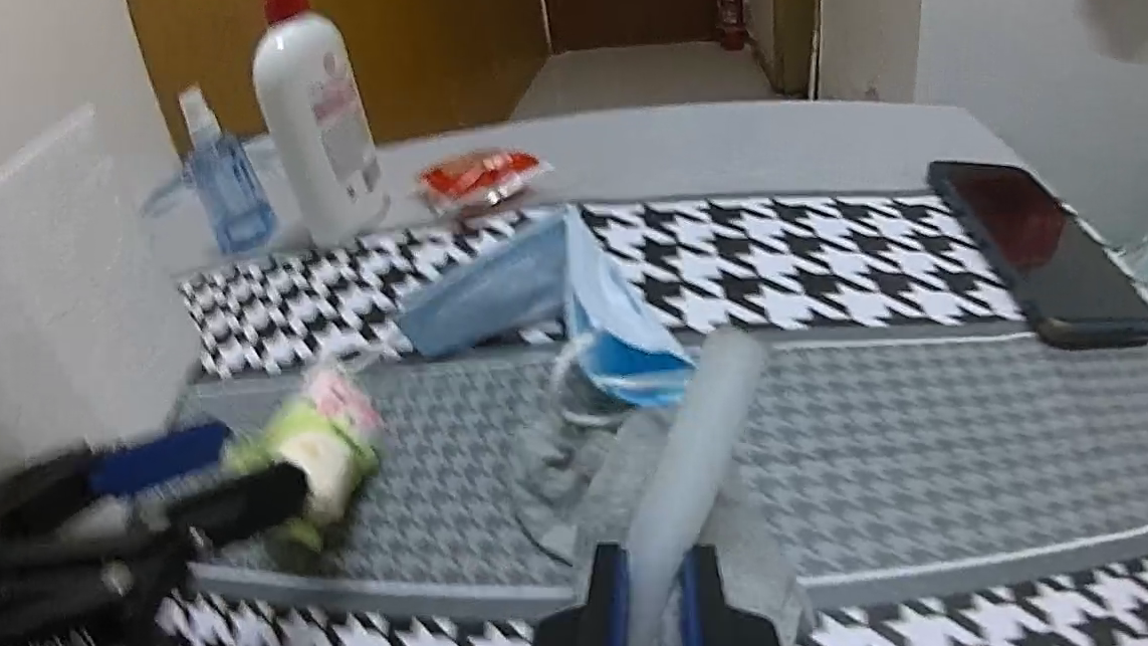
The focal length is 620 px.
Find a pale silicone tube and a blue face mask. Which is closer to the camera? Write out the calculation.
Pale silicone tube: pixel (682, 492), depth ≈ 12.8 cm
Blue face mask: pixel (537, 283), depth ≈ 25.1 cm
Depths: 12.8 < 25.1
Answer: pale silicone tube
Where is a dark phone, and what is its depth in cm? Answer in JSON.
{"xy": [1067, 283], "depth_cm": 24.7}
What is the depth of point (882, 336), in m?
0.248
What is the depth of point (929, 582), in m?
0.170
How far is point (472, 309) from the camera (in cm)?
24.6
